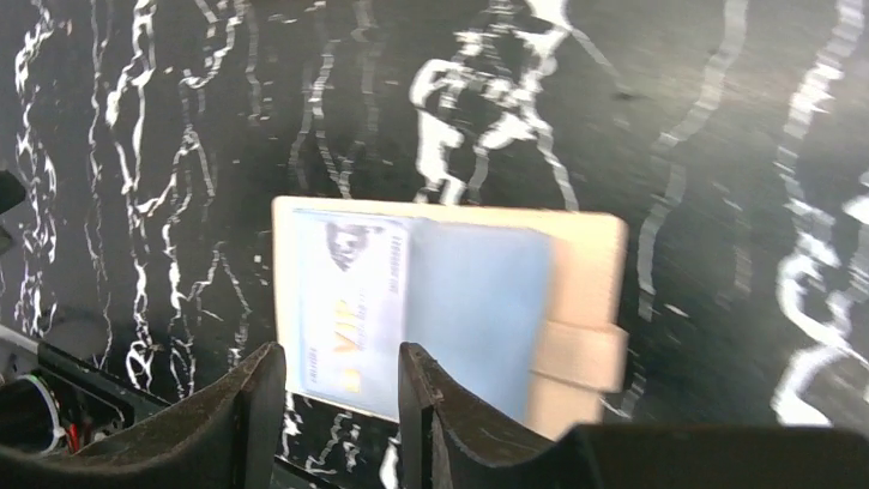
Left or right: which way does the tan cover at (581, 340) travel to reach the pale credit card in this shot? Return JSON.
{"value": "left"}
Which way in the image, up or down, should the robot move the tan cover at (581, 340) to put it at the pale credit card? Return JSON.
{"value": "up"}
